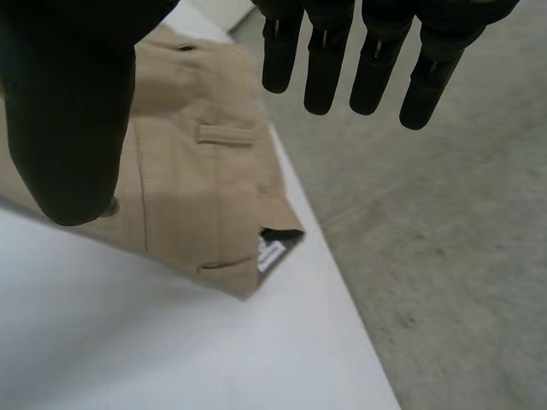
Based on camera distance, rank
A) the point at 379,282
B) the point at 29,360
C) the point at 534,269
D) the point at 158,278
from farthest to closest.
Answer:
the point at 379,282 > the point at 534,269 > the point at 158,278 > the point at 29,360

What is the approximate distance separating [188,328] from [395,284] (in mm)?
394

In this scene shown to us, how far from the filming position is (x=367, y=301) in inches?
22.70

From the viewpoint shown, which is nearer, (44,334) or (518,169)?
(44,334)

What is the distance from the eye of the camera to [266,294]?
0.386 metres

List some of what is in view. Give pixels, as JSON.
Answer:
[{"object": "small white label", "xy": [270, 253]}]

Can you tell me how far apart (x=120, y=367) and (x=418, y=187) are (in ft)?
1.653

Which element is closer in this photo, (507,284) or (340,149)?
(507,284)

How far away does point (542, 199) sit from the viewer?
0.463 metres

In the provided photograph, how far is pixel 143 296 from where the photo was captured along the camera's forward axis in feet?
0.838

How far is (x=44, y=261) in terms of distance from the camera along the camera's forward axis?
217 mm

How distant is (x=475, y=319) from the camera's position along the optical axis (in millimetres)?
487

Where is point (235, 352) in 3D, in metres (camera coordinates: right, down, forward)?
(-0.031, 0.135, 0.301)

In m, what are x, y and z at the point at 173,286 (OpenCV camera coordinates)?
(-0.082, 0.071, 0.282)

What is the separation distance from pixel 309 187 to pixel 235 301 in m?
0.379

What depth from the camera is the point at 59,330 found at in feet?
0.667

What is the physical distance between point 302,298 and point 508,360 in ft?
0.984

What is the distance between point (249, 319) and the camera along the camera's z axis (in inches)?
13.37
